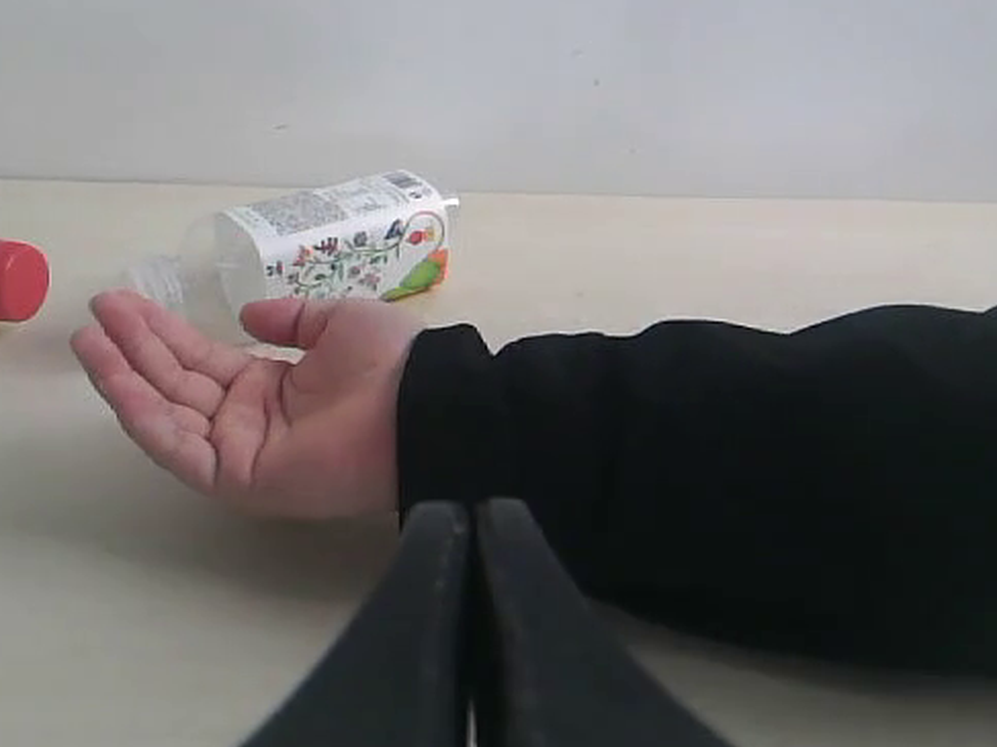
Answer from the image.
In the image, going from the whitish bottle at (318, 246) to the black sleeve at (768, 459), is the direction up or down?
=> down
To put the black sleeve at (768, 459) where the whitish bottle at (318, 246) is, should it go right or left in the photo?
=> left
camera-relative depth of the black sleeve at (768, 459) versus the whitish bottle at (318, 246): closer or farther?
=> closer
